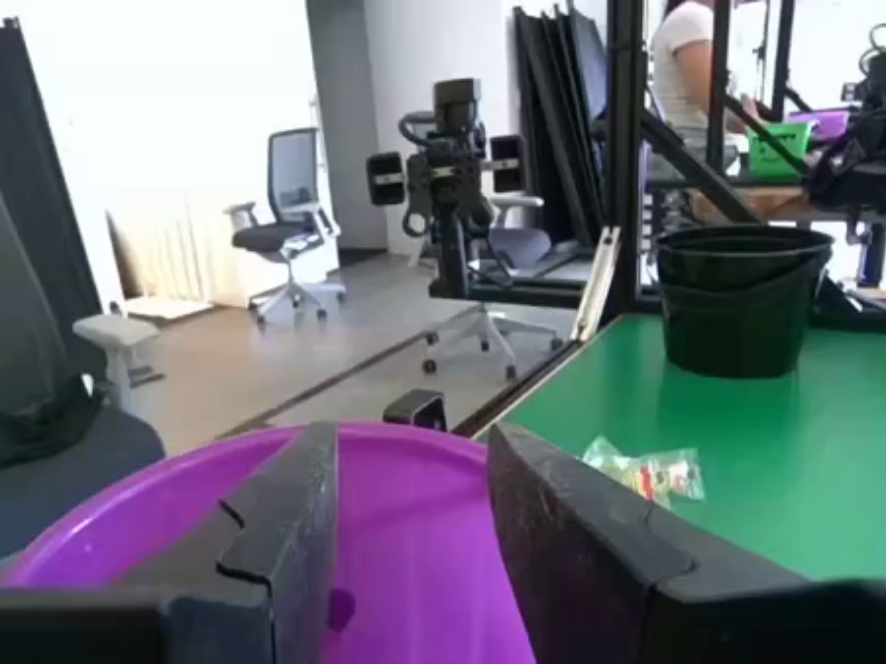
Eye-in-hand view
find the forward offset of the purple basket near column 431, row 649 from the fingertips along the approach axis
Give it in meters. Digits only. 0.096
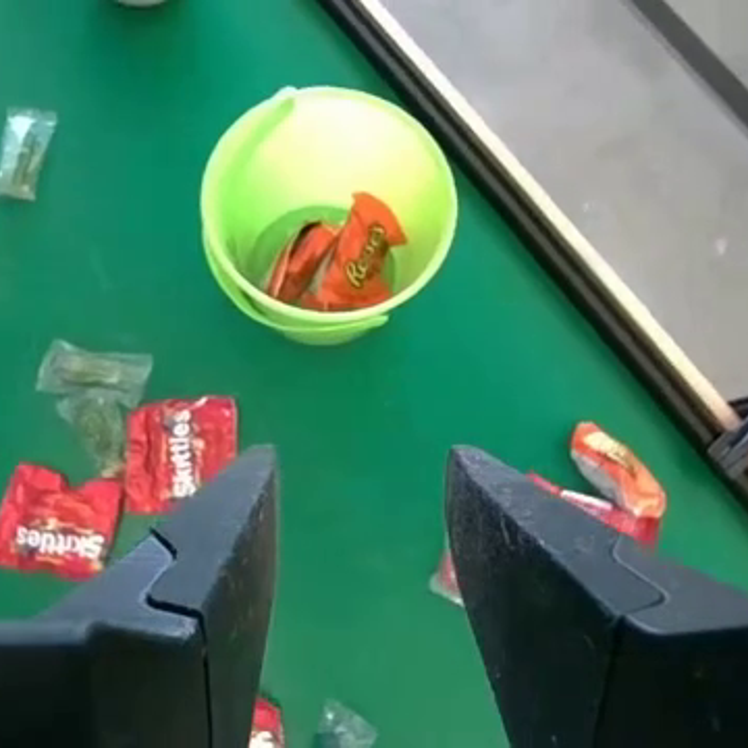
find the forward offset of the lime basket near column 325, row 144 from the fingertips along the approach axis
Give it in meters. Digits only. 0.368
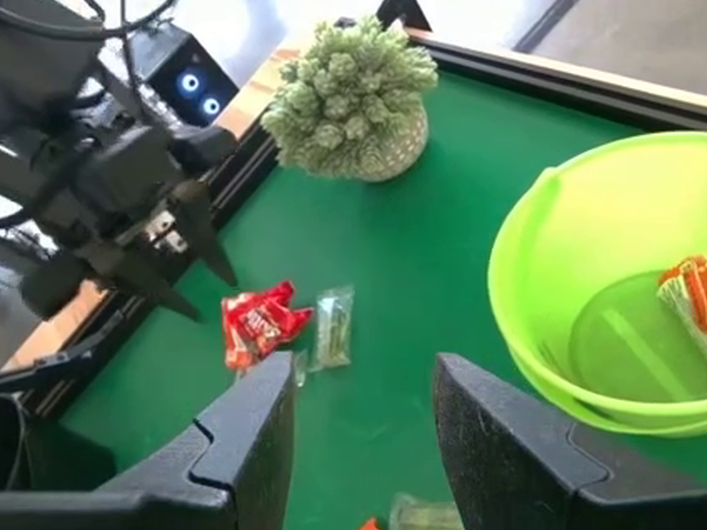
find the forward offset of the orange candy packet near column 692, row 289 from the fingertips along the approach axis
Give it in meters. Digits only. 0.202
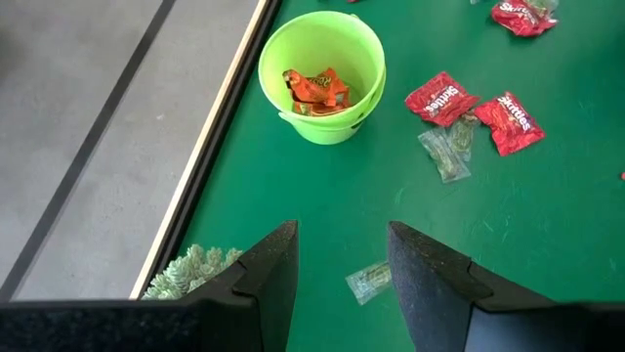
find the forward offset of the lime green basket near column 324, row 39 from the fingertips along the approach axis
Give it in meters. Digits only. 0.359
